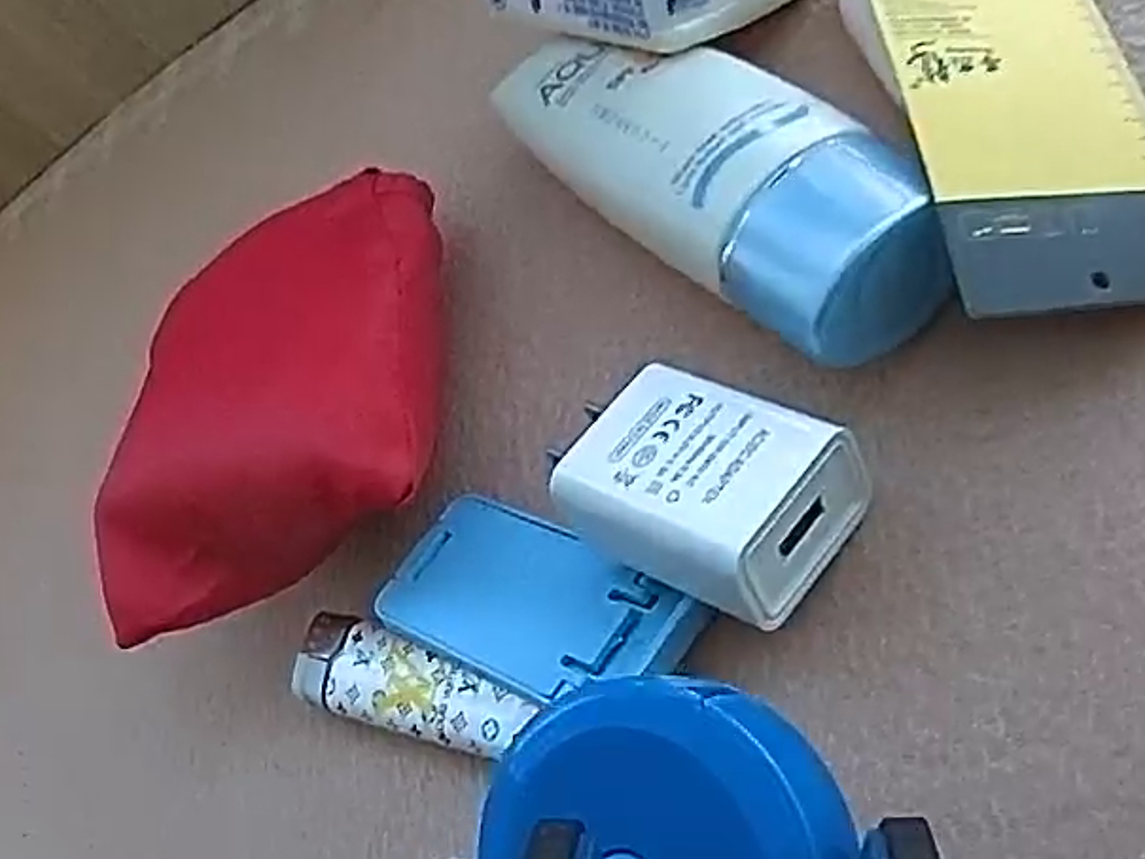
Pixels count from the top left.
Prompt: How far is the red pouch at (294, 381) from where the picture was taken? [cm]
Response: roughly 24.0 cm

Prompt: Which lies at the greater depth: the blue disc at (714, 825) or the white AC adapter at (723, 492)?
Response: the white AC adapter

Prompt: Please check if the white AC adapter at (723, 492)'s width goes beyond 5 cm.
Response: no

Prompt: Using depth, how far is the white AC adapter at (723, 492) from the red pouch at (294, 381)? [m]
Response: roughly 0.108 m

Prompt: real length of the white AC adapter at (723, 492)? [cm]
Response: roughly 5.0 cm

